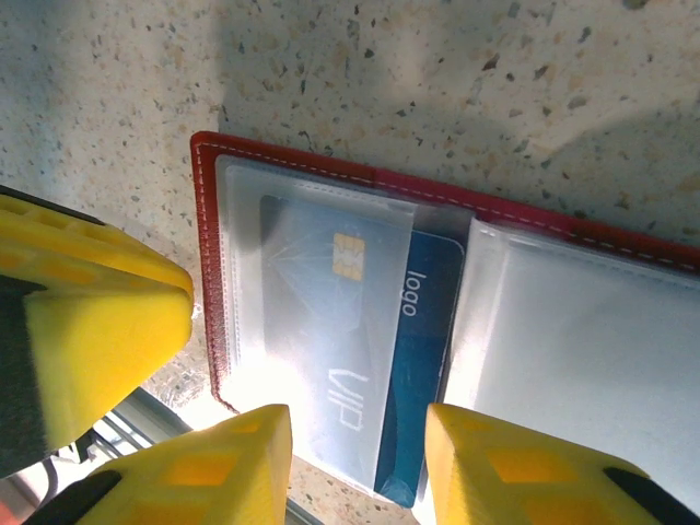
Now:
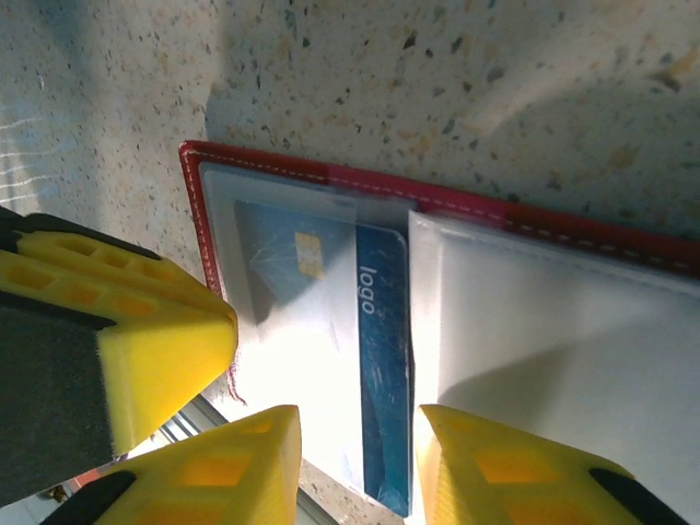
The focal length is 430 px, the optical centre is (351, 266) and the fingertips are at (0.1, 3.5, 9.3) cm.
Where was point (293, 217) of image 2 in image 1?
[336, 218]
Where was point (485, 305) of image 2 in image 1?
[546, 312]
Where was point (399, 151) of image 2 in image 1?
[463, 165]
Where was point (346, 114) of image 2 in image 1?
[406, 126]
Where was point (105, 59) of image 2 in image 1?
[92, 45]
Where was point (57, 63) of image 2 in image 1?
[15, 43]
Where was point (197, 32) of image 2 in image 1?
[229, 29]
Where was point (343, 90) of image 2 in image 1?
[408, 103]
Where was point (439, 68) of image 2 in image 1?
[518, 92]
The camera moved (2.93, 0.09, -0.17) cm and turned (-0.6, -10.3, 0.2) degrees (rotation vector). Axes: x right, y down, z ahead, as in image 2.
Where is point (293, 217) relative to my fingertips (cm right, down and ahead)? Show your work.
Same point in image 1: (336, 218)
Lens distortion: small
Without the rotation = (336, 218) rotated by (0.6, 10.3, -0.2) degrees = (414, 213)
Parallax in x = 414 - 293 = 121 px
Pixels from centre = 414 - 351 = 63 px
Depth = (focal length * move right - pixels from centre * move ahead) / parallax = (430 * 2.93 - 63 * (-0.17)) / 121 = (1259.9 - (-10.71)) / 121 = 1270.61 / 121 = 10.5 cm
Right of the camera = (x - centre x) * depth / focal length = (293 - 351) * 10.5 / 430 = -1.4 cm
Down from the camera = (y - centre y) * depth / focal length = (217 - 266) * 10.5 / 430 = -1.2 cm
Offset = (right, down, depth) - fingertips = (-1.4, -1.2, 10.5) - (0.1, 3.5, 9.3) = (-1.5, -4.7, 1.2) cm
Is that point where the fingertips would close? no
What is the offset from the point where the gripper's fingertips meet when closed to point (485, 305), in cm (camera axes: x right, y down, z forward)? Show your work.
Same point in image 1: (546, 312)
Lens distortion: small
Without the rotation = (546, 312) rotated by (0.6, 10.3, -0.2) degrees = (649, 311)
Parallax in x = 649 - 485 = 164 px
Pixels from centre = 649 - 351 = 298 px
Depth = (focal length * move right - pixels from centre * move ahead) / parallax = (430 * 2.93 - 298 * (-0.17)) / 164 = (1259.9 - (-50.66)) / 164 = 1310.56 / 164 = 8.0 cm
Right of the camera = (x - centre x) * depth / focal length = (485 - 351) * 8.0 / 430 = 2.5 cm
Down from the camera = (y - centre y) * depth / focal length = (305 - 266) * 8.0 / 430 = 0.7 cm
Offset = (right, down, depth) - fingertips = (2.5, 0.7, 8.0) - (0.1, 3.5, 9.3) = (2.4, -2.8, -1.3) cm
Is that point where the fingertips would close? no
